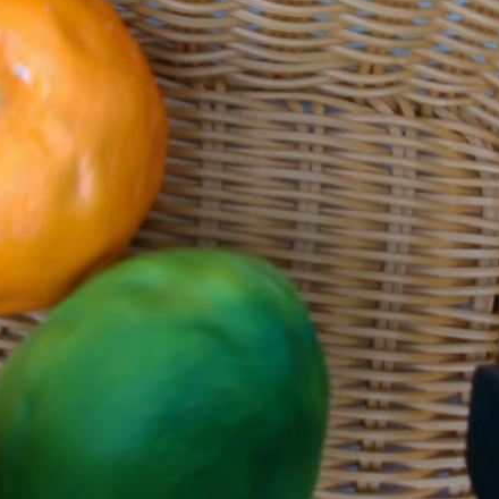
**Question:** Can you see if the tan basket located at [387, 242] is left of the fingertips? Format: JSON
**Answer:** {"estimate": false}

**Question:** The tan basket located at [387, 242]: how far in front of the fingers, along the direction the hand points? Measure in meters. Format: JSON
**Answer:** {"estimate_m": 0.085}

